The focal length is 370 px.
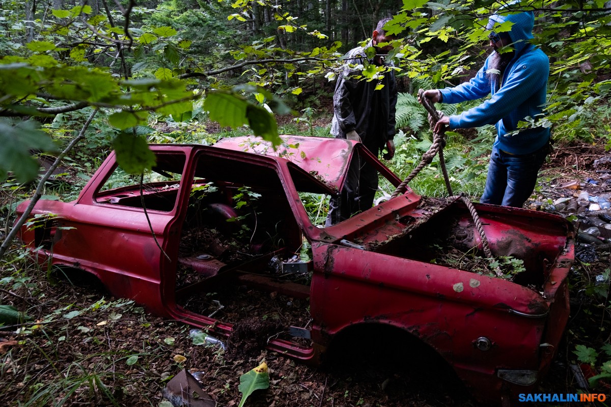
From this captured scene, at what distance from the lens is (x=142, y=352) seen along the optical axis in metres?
2.61

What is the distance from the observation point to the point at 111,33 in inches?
117

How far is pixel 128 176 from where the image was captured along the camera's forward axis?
6297 mm

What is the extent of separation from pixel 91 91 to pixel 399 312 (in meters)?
1.82

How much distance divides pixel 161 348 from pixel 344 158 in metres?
2.18

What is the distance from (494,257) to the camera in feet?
9.57

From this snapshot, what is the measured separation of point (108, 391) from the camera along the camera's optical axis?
2137 mm

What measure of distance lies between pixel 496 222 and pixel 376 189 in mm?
1659

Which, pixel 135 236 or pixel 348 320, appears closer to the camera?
pixel 348 320

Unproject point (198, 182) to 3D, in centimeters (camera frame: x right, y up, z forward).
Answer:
(-122, 23, 420)

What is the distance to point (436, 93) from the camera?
3.62m

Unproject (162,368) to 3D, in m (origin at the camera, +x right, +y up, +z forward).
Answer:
(-0.97, -1.12, 2.50)

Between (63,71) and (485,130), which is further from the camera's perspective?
(485,130)

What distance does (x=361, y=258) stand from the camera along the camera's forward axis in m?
2.22

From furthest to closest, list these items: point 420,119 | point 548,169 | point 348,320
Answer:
point 420,119
point 548,169
point 348,320

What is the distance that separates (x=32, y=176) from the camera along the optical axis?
0.88 meters

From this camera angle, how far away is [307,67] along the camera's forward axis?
13438mm

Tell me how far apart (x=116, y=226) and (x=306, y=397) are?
193 cm

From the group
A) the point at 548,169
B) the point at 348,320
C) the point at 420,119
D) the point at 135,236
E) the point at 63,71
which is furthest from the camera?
the point at 420,119

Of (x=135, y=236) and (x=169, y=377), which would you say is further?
(x=135, y=236)

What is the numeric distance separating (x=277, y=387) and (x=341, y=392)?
0.42 meters

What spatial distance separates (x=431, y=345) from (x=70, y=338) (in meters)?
2.52

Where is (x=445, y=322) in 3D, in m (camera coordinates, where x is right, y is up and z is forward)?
(0.77, -0.65, 2.01)
